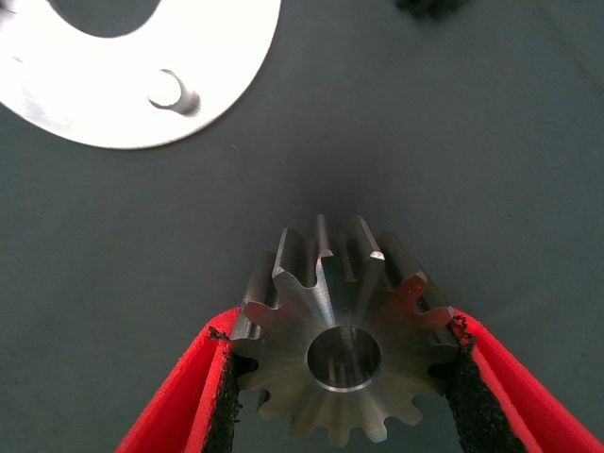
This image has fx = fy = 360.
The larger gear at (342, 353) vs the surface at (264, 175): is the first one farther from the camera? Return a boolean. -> False
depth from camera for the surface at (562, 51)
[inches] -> 6.2 inches.
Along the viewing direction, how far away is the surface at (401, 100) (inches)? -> 6.3 inches.
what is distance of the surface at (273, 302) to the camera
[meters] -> 0.076 meters.
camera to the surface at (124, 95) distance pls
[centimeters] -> 14.5 centimeters.
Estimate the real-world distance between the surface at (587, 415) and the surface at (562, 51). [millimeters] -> 205 millimeters.
